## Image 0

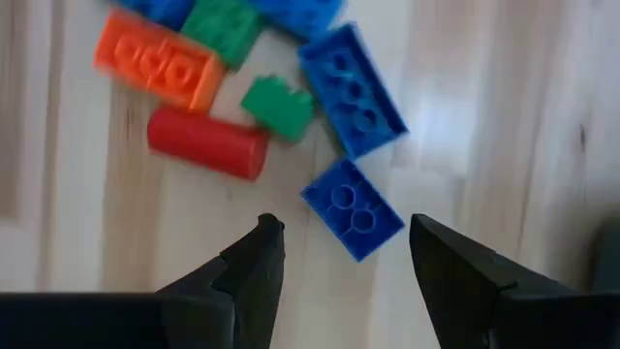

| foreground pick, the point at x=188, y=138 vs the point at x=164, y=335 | the point at x=164, y=335 |
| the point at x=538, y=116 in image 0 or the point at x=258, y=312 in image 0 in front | the point at x=258, y=312 in image 0 |
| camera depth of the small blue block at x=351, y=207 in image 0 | 16.4 cm |
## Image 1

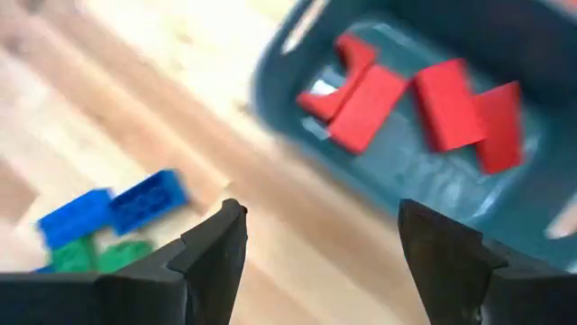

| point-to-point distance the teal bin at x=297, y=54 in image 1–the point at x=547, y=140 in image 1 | 19.1 cm |
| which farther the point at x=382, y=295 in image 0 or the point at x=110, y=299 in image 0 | the point at x=382, y=295 in image 0 |
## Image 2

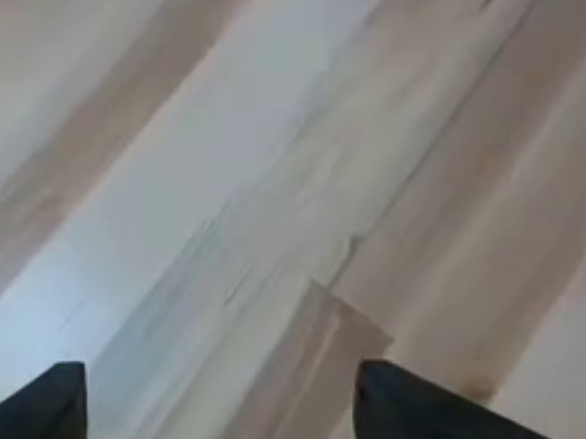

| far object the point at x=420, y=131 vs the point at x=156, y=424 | the point at x=420, y=131 |
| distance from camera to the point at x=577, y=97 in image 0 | 17.1 cm |
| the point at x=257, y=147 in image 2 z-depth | 31.1 cm |
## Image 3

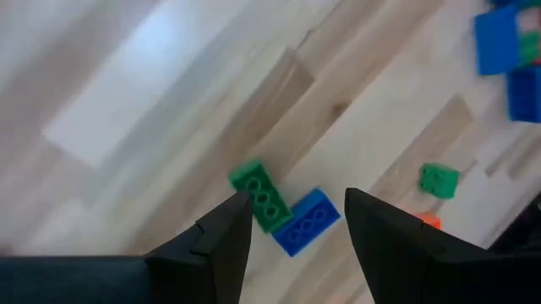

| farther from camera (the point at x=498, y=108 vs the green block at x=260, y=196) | the point at x=498, y=108 |
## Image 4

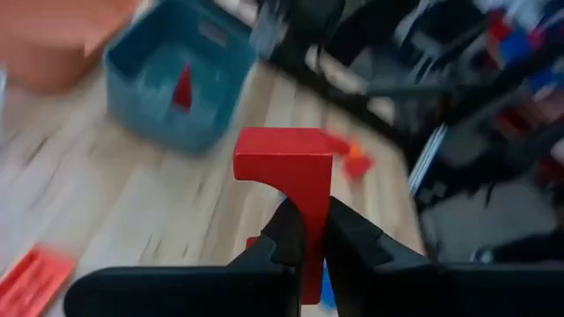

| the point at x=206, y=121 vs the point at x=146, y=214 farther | the point at x=206, y=121 |
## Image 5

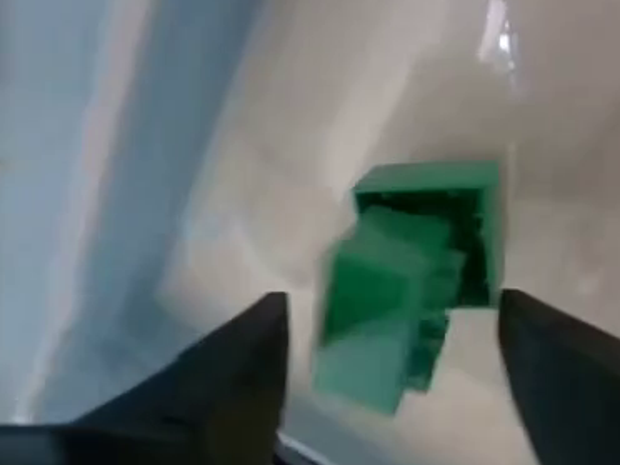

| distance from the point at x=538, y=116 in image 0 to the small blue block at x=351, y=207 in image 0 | 11.6 cm |
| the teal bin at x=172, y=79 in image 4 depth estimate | 40.0 cm |
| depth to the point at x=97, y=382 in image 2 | 26.8 cm |
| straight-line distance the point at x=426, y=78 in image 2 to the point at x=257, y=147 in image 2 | 8.1 cm |
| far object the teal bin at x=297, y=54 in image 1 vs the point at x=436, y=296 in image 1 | the teal bin at x=297, y=54 in image 1 |
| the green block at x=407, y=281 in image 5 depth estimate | 9.9 cm |
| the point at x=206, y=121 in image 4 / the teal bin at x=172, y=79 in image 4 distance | 7.7 cm |
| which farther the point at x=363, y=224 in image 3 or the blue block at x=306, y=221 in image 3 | the blue block at x=306, y=221 in image 3 |
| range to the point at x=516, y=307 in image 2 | 31.6 cm |
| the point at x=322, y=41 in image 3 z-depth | 24.3 cm |
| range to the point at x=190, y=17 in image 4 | 39.9 cm |
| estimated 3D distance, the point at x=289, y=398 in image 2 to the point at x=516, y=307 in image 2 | 10.0 cm |
